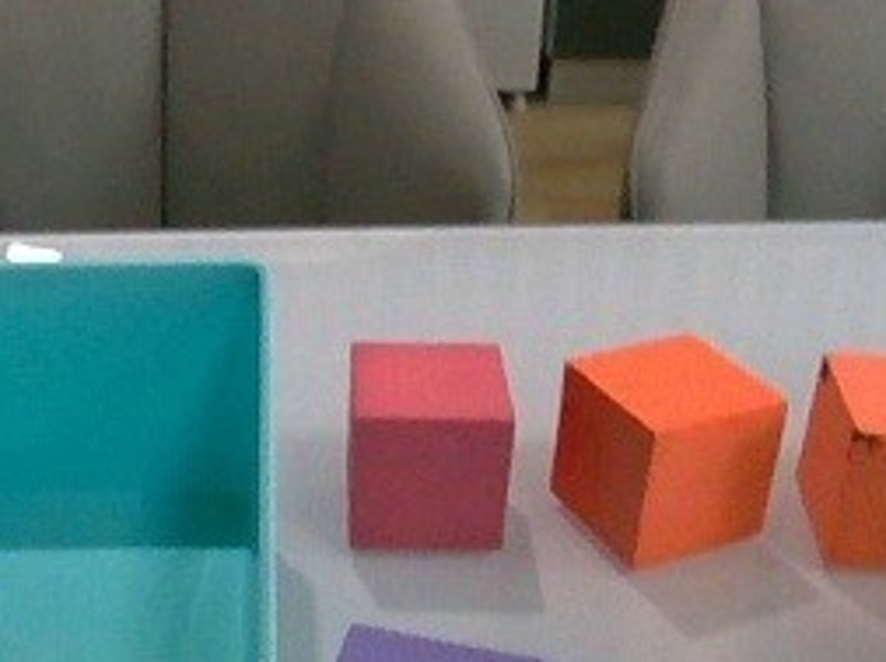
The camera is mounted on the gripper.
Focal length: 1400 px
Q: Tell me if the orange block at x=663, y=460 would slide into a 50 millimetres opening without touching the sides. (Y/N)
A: N
